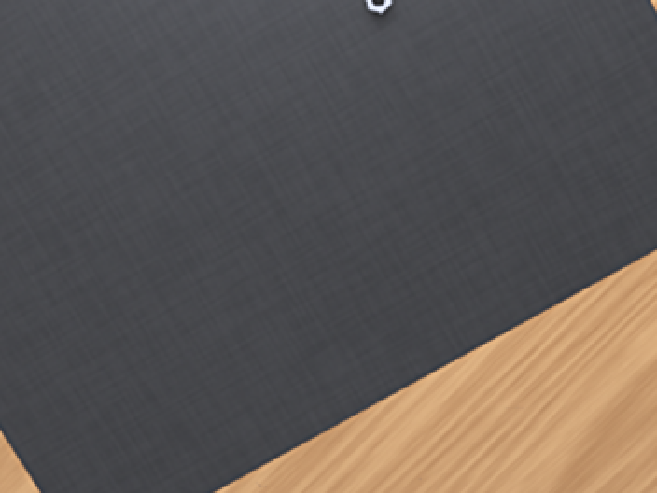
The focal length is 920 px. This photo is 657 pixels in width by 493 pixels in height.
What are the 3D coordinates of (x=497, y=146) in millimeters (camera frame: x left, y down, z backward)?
(-73, -43, -396)

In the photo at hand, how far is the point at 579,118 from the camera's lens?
0.393 metres

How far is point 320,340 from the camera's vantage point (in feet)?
1.361

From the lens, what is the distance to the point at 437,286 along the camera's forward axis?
40.9 centimetres

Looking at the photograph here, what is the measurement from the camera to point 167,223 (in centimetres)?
40.7

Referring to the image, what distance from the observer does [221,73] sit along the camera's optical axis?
394 millimetres

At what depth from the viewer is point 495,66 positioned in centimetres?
39.0

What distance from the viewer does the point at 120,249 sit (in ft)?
1.345

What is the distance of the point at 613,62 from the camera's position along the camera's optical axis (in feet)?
1.274

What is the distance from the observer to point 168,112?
39.8 cm
